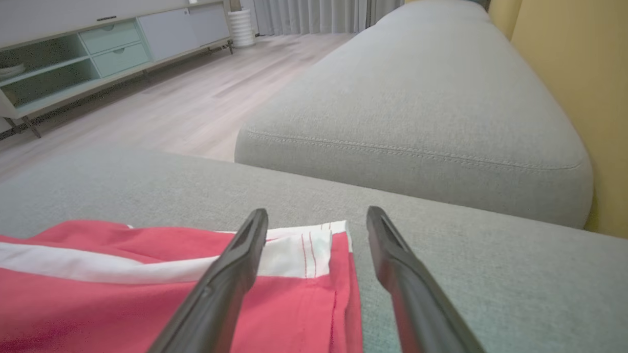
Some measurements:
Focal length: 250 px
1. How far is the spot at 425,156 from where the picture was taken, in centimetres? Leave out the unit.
34.7
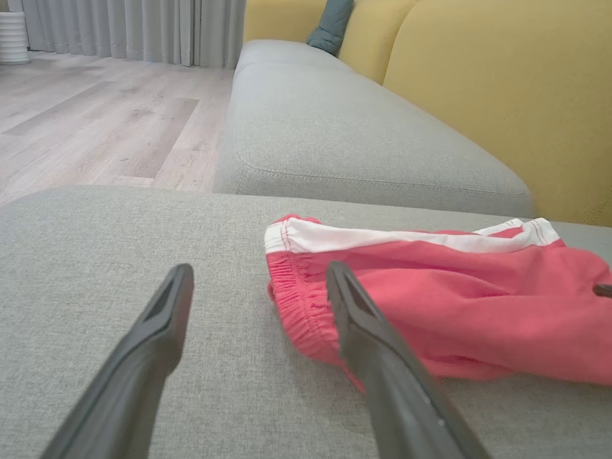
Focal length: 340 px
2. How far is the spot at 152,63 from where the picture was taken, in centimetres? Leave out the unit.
306.6
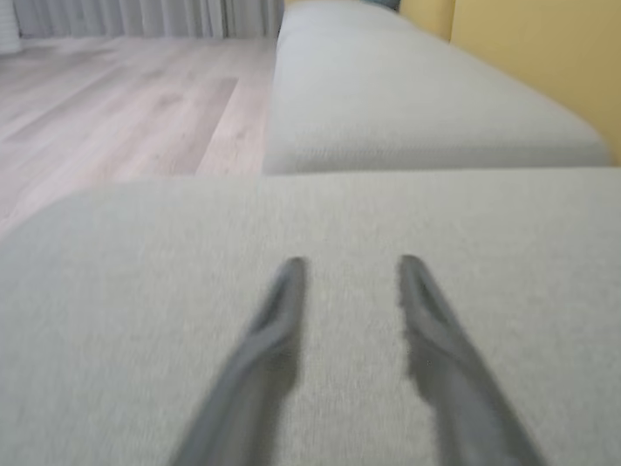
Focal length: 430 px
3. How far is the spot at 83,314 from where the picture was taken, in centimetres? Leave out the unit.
28.5
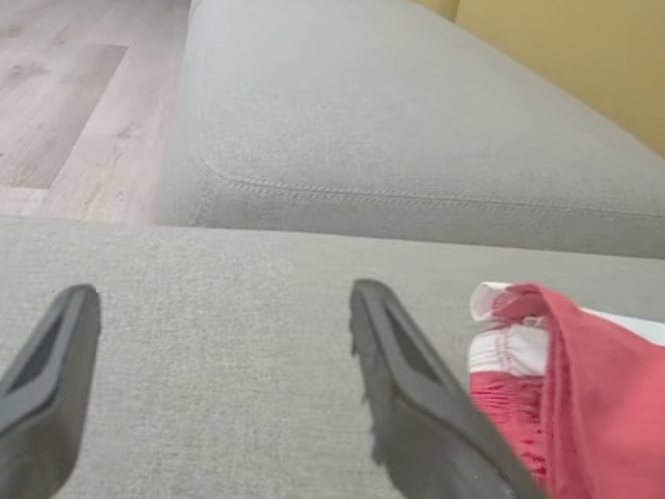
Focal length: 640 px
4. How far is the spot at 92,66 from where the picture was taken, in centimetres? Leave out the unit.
195.6
